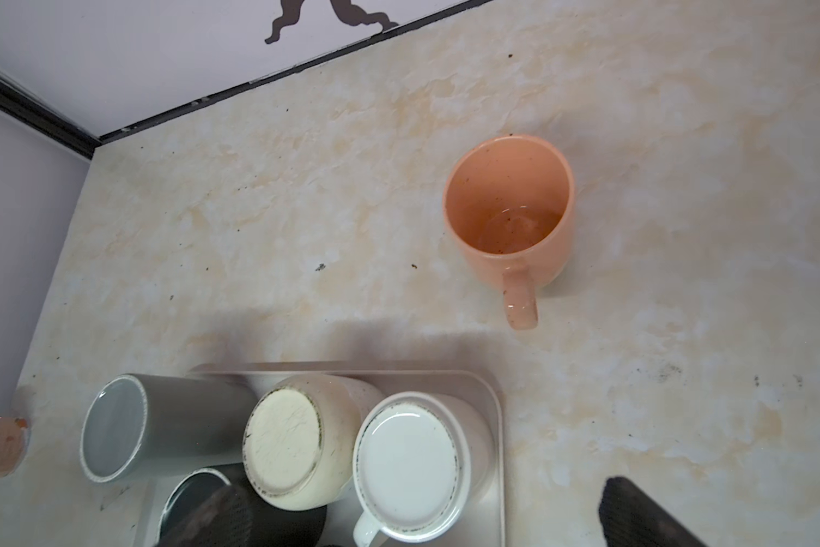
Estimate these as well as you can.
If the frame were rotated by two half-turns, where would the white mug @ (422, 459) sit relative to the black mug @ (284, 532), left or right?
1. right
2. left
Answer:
1. right
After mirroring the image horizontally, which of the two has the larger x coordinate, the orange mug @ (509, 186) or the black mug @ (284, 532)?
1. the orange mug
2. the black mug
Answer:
2. the black mug
